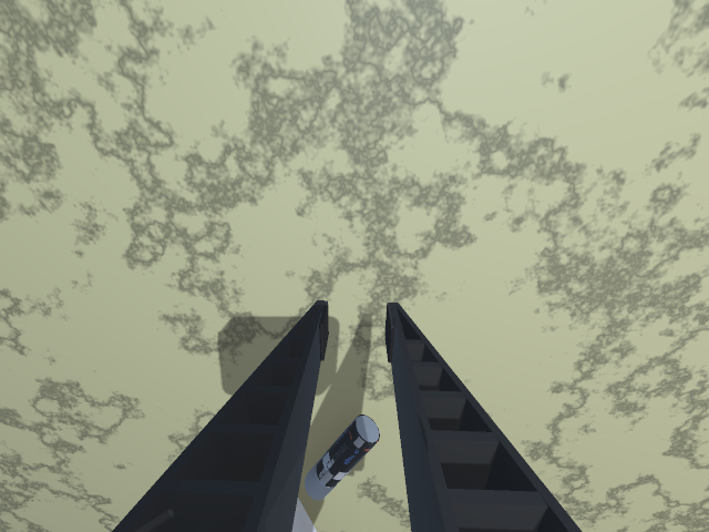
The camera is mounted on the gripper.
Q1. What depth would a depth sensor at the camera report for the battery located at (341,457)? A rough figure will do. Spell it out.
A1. seven inches

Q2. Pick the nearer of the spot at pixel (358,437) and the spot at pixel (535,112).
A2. the spot at pixel (535,112)

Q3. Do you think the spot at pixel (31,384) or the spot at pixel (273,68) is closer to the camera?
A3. the spot at pixel (273,68)

